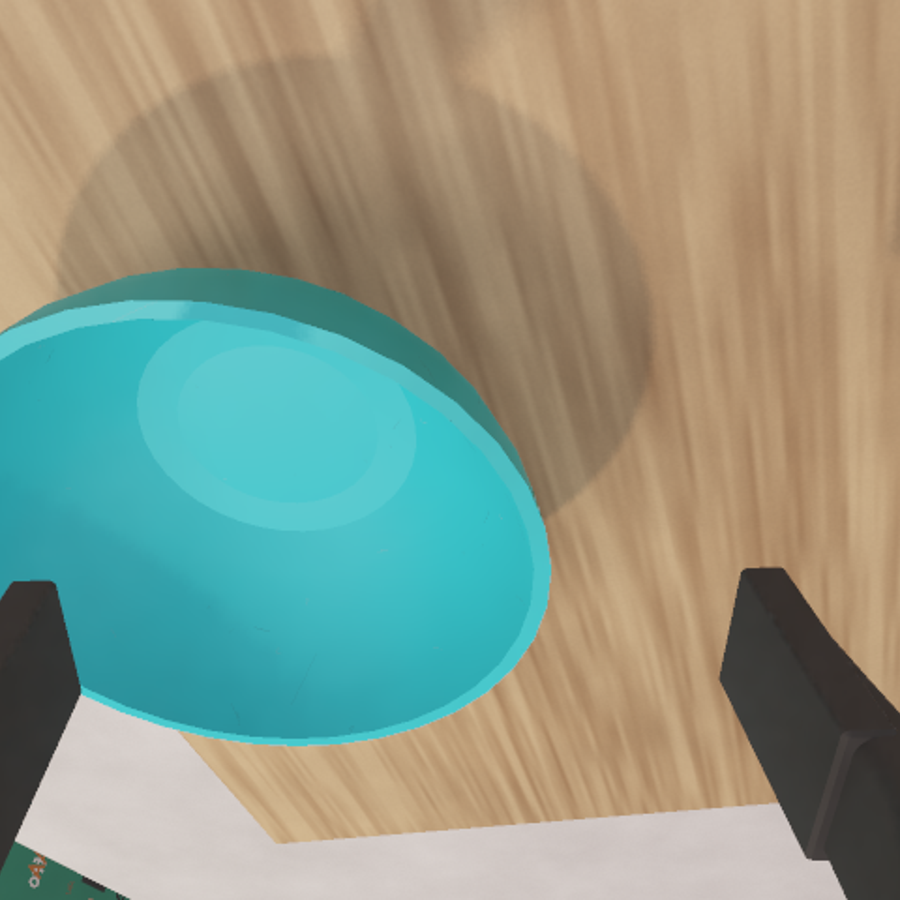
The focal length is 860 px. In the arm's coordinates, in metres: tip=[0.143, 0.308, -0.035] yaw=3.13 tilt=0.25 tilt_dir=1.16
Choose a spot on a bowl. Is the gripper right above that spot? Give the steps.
Bowl: at (239, 507)
Going straight down, the gripper lands at: (429, 373)
Gap right in the image: about -0.045 m
Gap up in the image: about -0.050 m
Image right, in the arm's axes = (cos(yaw), sin(yaw)) = (cos(3.13), sin(3.13)) = (-1.000, 0.012)
Image up, in the arm's axes = (-sin(yaw), cos(yaw)) = (-0.012, -1.000)
Move = gap right * image right + gap up * image up = -0.045 * (-1.000, 0.012) + (-0.050) * (-0.012, -1.000) = (0.046, 0.049) m
Goal = tip + move = (0.143, 0.308) + (0.046, 0.049) = (0.189, 0.357) m
Length of the move = sqrt(0.046^2 + 0.049^2) = 0.067 m
Lined up (within 0.02 m)? 0.067 >= 0.02, so no
